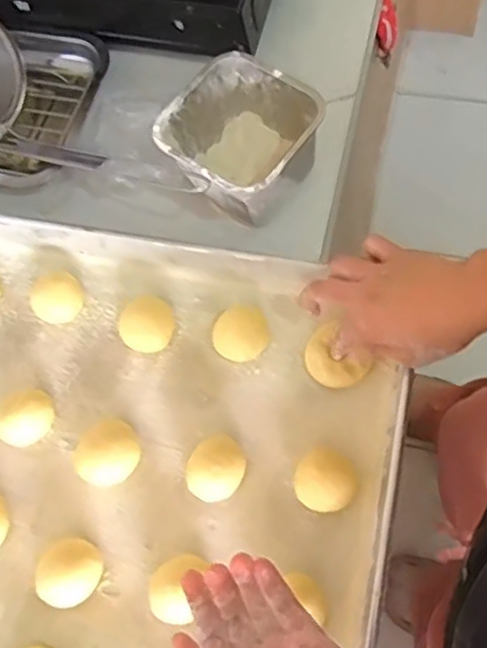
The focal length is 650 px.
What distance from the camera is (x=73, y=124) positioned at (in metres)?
0.648

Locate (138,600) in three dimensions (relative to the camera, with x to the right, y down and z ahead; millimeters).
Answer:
(-74, 200, 508)

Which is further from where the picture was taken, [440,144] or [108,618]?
[440,144]

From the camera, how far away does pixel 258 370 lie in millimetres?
551

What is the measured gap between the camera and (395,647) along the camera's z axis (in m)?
1.058

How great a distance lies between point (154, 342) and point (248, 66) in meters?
0.258

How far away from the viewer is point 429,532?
1.099m

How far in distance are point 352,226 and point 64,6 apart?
0.850 meters

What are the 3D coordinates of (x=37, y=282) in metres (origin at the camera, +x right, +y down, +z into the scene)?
(-0.177, -0.038, 0.585)

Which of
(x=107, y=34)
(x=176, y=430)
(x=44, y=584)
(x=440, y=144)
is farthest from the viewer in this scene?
(x=440, y=144)

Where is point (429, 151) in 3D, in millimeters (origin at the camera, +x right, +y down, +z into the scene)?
(430, -400, 1438)

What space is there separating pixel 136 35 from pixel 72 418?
38.8 cm

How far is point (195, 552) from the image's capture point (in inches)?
20.13

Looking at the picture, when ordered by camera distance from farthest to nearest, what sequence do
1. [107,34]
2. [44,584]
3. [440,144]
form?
[440,144] > [107,34] > [44,584]

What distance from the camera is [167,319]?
0.567 meters

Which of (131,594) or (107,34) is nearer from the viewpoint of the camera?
(131,594)

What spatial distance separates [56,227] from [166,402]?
18.4 centimetres

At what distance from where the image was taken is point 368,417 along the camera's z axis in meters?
0.526

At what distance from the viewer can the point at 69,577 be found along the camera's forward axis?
19.47 inches

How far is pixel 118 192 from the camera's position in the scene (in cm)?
63.0

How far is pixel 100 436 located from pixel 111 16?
1.358 feet

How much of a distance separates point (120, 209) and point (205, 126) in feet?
0.378

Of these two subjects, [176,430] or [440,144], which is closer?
[176,430]
